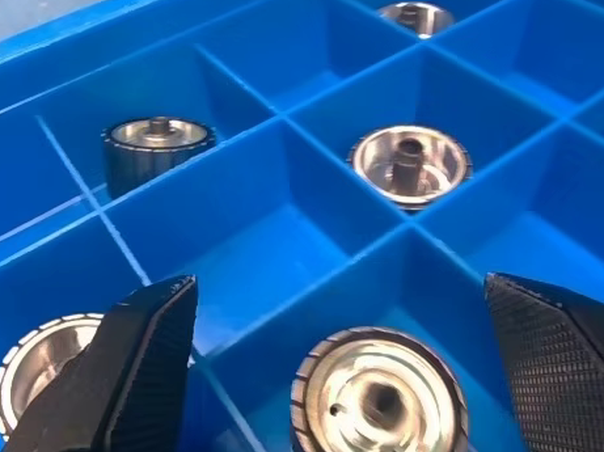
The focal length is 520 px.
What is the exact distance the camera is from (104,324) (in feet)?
0.256

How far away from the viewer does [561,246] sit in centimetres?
17.5

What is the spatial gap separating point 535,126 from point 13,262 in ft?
0.510

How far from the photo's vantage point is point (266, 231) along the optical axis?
0.586 feet

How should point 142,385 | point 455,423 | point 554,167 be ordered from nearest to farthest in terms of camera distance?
1. point 142,385
2. point 455,423
3. point 554,167

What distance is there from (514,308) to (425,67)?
11.3 centimetres

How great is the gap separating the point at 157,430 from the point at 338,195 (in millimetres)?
98

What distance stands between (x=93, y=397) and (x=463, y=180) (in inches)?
5.00

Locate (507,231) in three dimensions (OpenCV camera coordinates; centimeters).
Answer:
(7.0, 0.2, 17.8)

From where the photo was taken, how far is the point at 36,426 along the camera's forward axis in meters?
0.061

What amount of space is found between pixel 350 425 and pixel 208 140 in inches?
3.89

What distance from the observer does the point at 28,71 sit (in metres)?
0.148

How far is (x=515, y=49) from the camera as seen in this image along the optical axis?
0.209 m

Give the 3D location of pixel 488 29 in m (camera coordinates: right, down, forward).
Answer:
(0.068, -0.072, 0.193)

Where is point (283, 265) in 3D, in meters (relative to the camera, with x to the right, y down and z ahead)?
(-0.006, 0.013, 0.171)

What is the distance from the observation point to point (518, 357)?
0.304 feet

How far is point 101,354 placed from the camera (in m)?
0.071

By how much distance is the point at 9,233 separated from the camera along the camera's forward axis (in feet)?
0.558

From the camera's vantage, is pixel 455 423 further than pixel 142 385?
Yes

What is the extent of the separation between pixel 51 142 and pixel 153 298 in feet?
0.301

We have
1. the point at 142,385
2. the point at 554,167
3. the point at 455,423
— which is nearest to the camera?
the point at 142,385

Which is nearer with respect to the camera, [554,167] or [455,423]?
[455,423]

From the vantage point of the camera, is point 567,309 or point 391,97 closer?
point 567,309
